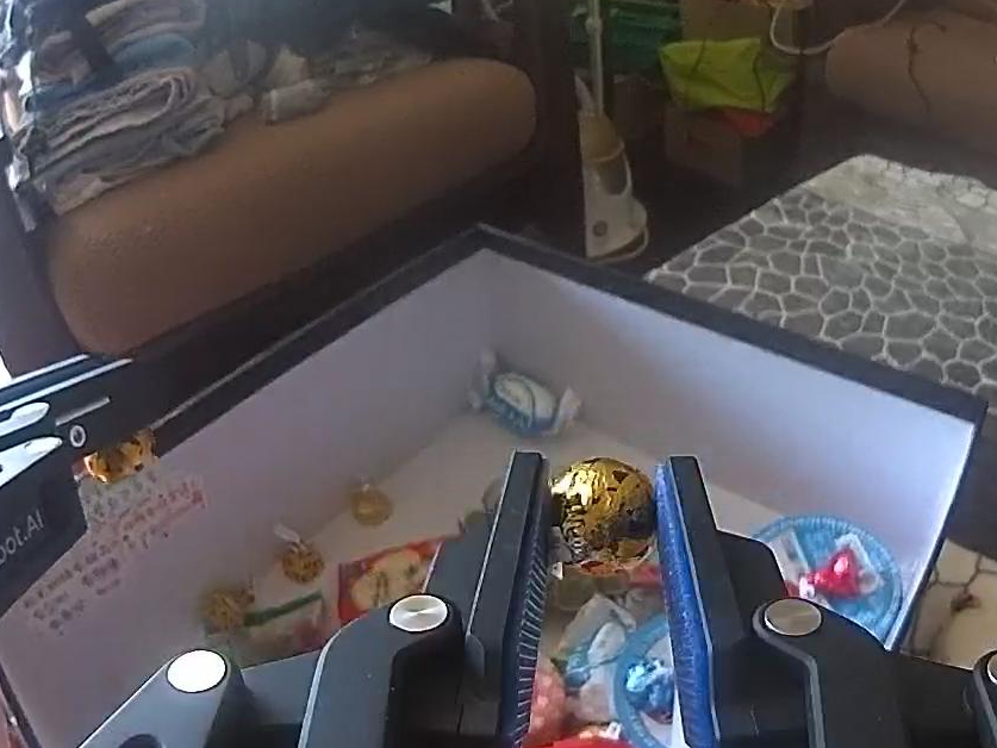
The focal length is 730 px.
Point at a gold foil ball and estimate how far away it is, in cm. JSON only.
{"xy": [606, 506], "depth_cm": 11.8}
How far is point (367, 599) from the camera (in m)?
0.304
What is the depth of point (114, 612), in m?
0.257
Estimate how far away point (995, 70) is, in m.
1.073
